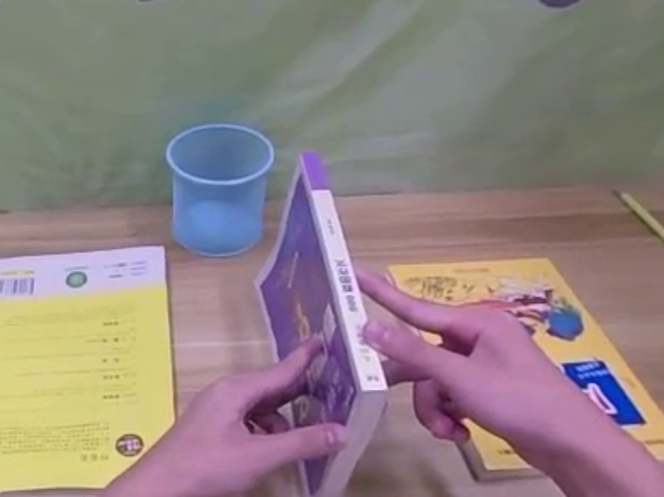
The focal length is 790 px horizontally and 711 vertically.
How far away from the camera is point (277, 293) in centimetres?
64.2

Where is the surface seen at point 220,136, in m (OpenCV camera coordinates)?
(-0.095, -0.108, 0.684)

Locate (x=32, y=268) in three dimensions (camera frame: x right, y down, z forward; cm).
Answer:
(-25.3, 2.1, 64.5)

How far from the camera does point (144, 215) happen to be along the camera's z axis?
2.390 feet

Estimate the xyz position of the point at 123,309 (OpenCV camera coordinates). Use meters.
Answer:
(-0.164, 0.056, 0.618)

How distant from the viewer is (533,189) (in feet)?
2.71

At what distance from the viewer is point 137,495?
414mm

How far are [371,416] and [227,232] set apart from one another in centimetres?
30.3

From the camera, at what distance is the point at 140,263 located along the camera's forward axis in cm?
65.3

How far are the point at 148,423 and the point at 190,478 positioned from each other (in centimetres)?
13.8

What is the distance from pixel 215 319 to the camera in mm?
648

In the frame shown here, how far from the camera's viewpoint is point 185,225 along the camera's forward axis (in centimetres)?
71.0

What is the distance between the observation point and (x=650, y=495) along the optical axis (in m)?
0.43

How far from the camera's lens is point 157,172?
2.331ft
